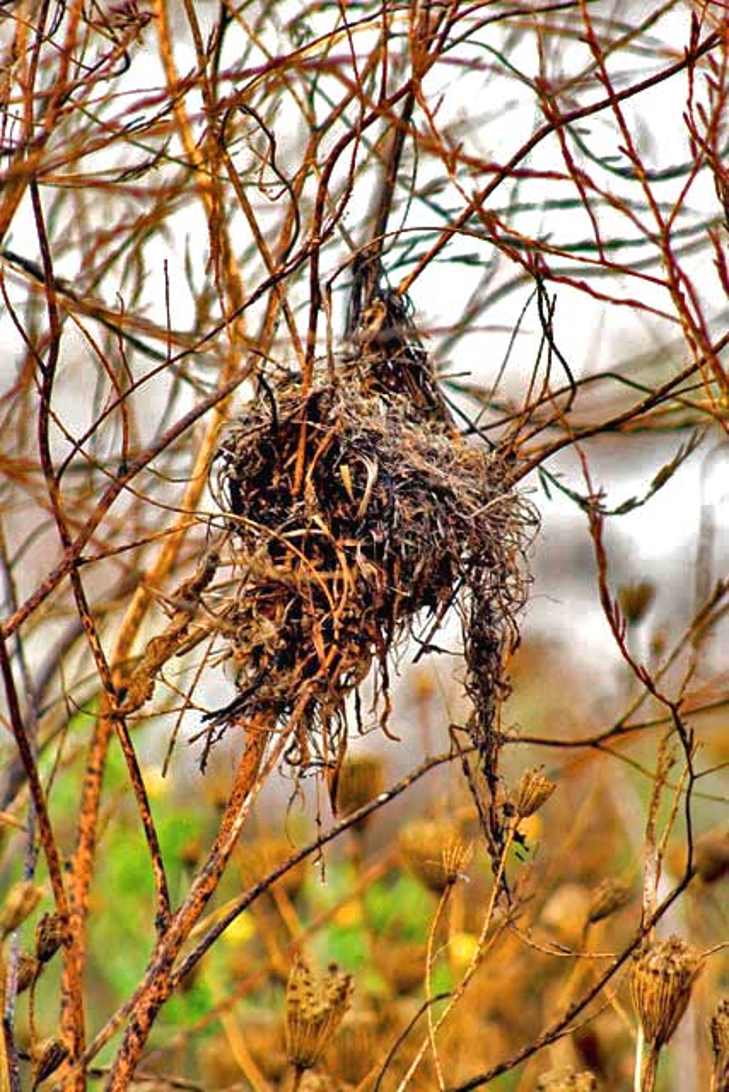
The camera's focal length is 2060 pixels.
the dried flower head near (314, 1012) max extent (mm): 42
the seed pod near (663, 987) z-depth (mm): 741
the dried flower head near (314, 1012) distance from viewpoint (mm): 800
